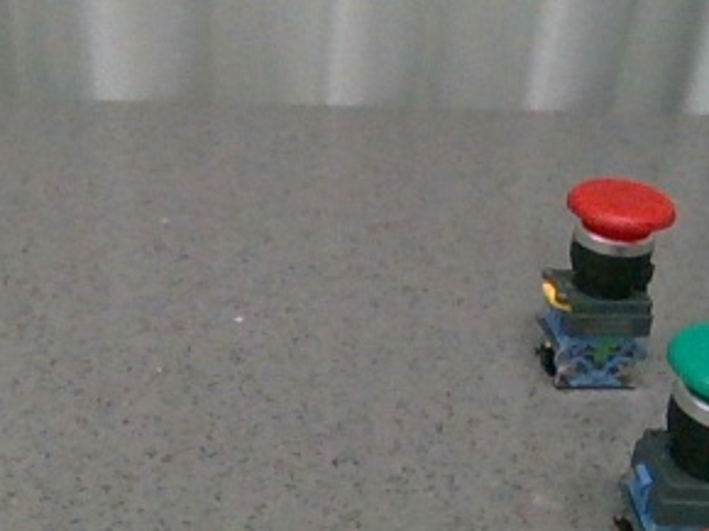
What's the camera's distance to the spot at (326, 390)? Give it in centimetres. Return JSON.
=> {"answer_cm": 38.0}
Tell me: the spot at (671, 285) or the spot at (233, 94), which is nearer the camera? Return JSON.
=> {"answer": "spot at (671, 285)"}
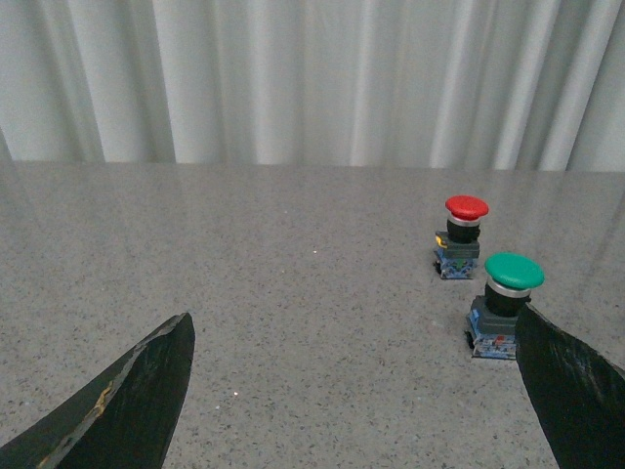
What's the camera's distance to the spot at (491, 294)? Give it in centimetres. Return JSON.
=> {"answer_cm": 27.4}
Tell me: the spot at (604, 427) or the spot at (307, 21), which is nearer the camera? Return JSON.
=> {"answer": "spot at (604, 427)"}
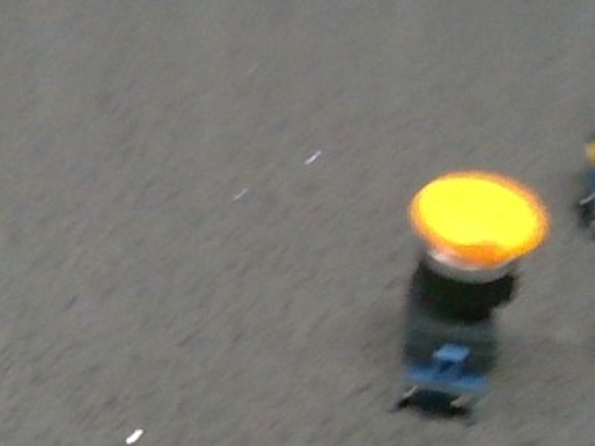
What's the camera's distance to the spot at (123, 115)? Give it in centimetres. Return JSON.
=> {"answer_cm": 43.8}
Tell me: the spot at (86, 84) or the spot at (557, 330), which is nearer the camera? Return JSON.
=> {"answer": "spot at (557, 330)"}
